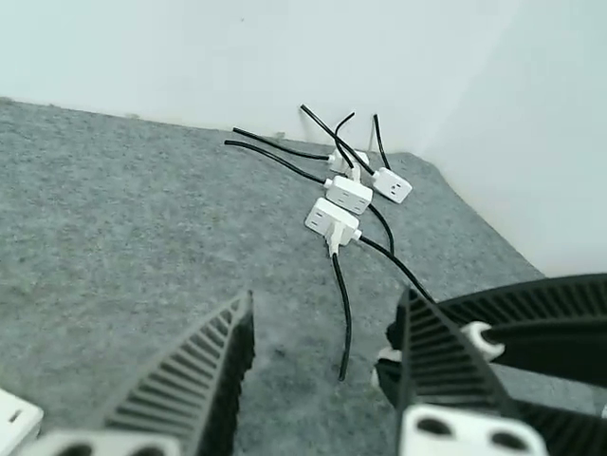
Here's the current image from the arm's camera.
**What is the true 3D distance from pixel (263, 294) to pixel (168, 137)?**
About 0.214 m

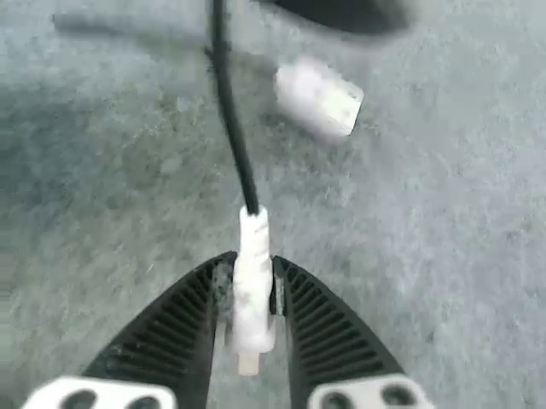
**What is the true 3D distance from pixel (88, 141) to pixel (525, 91)?**
About 0.318 m

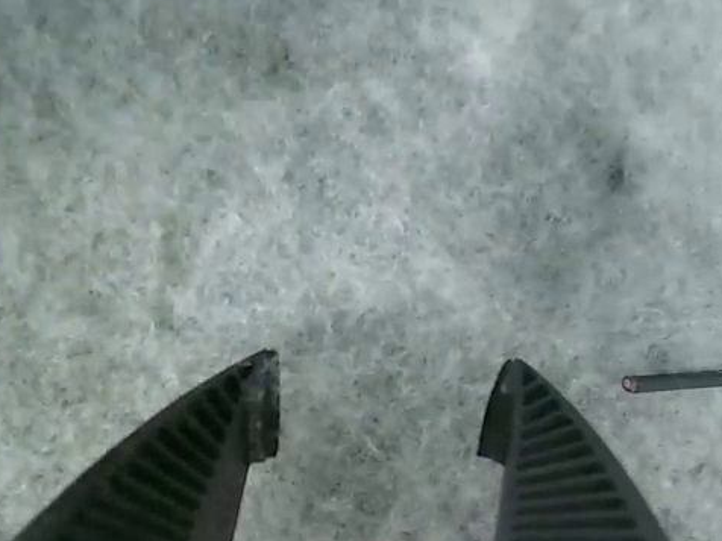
**What is the true 3D distance from pixel (9, 87) to pixel (62, 208)?**
About 0.023 m

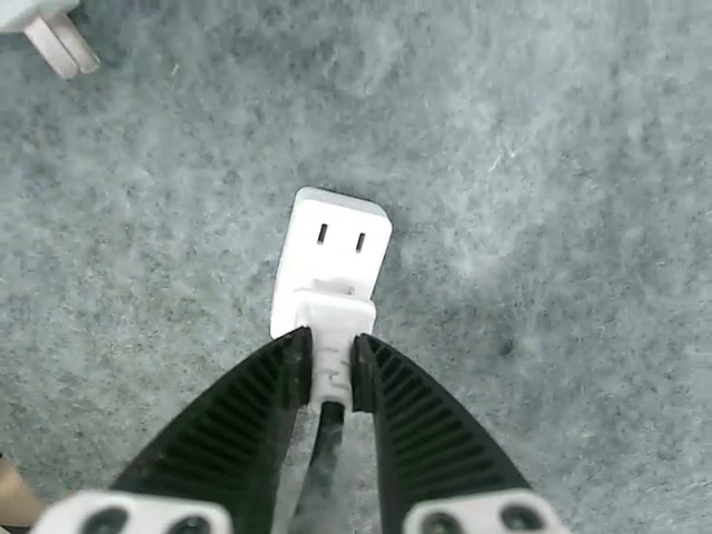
**What is the true 3D distance from pixel (444, 102) to pixel (76, 404)?**
About 0.171 m

